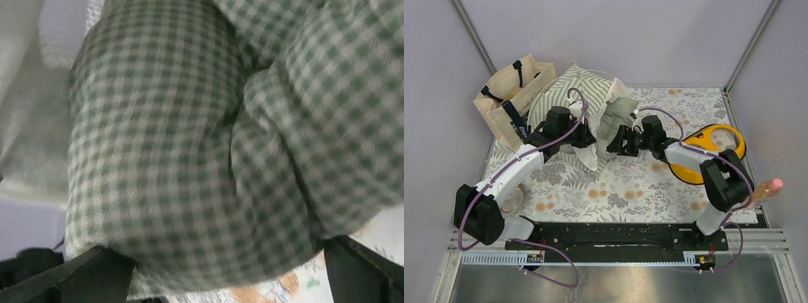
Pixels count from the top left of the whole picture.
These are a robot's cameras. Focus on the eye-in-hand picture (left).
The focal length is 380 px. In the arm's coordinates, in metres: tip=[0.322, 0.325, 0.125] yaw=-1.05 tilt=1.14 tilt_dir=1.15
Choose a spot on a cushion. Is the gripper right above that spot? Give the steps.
Cushion: pixel (256, 121)
Going straight down, the gripper lands at: (226, 241)
Error right in the image ~ 0.019 m
Error up in the image ~ 0.045 m
Image right, in the arm's axes = (cos(yaw), sin(yaw)) = (cos(-1.05), sin(-1.05)) = (0.498, -0.867)
Image up, in the arm's axes = (-sin(yaw), cos(yaw)) = (0.867, 0.498)
Move = error right * image right + error up * image up = 0.019 * (0.498, -0.867) + 0.045 * (0.867, 0.498) = (0.048, 0.006) m
Target = tip + move = (0.322, 0.325) + (0.048, 0.006) = (0.370, 0.331) m
Distance to move = sqrt(0.048**2 + 0.006**2) = 0.048 m
Lined up (within 0.02 m)? 0.048 >= 0.02, so no
